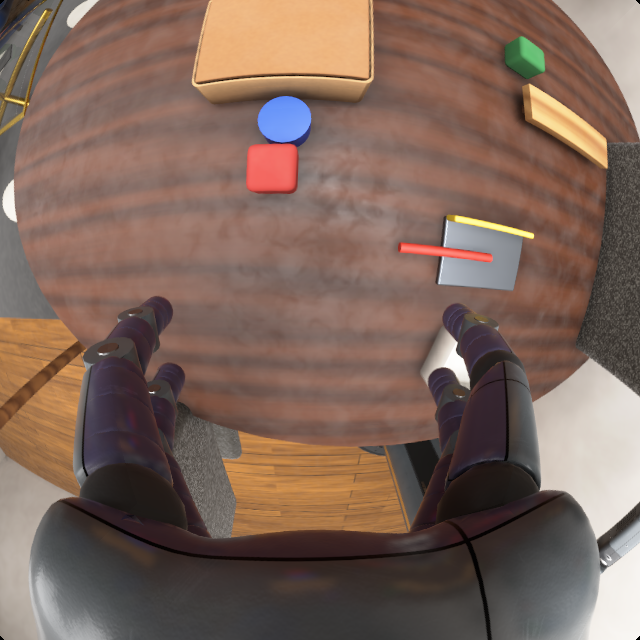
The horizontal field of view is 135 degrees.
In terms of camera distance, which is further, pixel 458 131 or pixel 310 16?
pixel 458 131

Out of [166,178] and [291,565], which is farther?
[166,178]

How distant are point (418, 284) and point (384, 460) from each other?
1.581 meters

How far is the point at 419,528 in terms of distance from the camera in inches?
2.62

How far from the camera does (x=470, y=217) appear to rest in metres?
0.298

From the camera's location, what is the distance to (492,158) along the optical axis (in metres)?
0.265

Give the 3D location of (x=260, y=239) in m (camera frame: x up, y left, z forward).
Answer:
(0.094, 0.069, 0.301)

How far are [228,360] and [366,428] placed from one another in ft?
0.823

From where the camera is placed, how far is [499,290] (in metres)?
0.341

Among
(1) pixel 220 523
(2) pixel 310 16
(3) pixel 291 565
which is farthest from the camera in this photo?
(1) pixel 220 523

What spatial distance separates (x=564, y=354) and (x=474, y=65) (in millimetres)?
558

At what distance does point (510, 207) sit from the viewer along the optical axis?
0.292 metres

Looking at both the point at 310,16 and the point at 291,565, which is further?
the point at 310,16

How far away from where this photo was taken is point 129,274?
1.001ft

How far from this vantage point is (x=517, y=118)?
23.8 centimetres

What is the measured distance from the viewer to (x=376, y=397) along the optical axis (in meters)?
0.401

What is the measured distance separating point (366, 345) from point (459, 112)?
0.343 m

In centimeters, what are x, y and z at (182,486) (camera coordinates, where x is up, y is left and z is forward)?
(-6.2, 5.1, 7.9)

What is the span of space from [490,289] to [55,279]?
69.1cm

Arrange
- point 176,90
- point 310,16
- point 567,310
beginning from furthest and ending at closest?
1. point 567,310
2. point 176,90
3. point 310,16

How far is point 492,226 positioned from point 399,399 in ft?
0.948

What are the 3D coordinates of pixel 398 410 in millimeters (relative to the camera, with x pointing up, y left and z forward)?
(-149, -129, 416)

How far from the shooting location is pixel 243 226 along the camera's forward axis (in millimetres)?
294
